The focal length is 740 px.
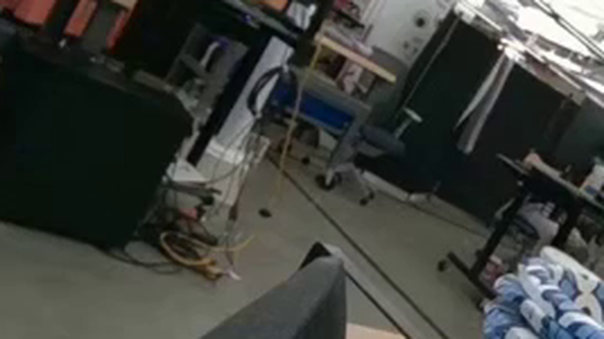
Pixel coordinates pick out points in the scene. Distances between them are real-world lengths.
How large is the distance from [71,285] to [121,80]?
0.77 metres

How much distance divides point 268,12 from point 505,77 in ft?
9.30

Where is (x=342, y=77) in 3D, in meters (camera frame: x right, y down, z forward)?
(0.311, -0.666, 5.343)

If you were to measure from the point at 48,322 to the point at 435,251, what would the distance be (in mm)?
3594

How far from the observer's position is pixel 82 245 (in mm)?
2822

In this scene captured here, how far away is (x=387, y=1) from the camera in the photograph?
5635 mm

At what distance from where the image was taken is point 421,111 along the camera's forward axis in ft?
18.35

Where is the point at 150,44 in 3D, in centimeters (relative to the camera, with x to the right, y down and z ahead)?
(-71.8, -61.3, 372.4)

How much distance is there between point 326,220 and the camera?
191.69 inches

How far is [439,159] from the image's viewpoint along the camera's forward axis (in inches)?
222.33

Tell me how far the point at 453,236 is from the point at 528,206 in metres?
1.12

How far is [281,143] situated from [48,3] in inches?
103.65

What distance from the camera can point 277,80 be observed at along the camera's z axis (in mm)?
3690

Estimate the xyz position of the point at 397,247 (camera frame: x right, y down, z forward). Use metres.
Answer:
(0.676, 0.545, 5.105)

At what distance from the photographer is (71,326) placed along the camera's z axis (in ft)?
7.46

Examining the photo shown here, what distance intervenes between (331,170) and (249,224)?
1591 millimetres

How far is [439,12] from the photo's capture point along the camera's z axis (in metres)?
5.62

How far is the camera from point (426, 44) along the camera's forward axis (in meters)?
5.60
